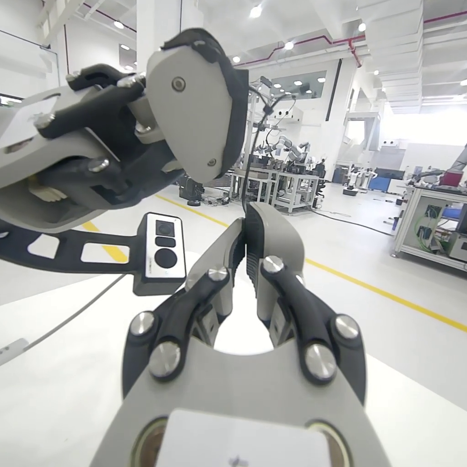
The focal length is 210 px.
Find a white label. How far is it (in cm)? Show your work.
Location: (199, 442)
Opposite edges: (163, 441), (326, 441)
Size in pixels = 326 − 163 = 163 px
Actual size ≈ 3.5 cm
Depth = focal length × actual size / size in pixels = 210 × 3.5 / 163 = 4.5 cm
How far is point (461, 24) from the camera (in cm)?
383.8
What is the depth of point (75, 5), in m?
4.184
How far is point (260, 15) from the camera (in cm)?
466.5
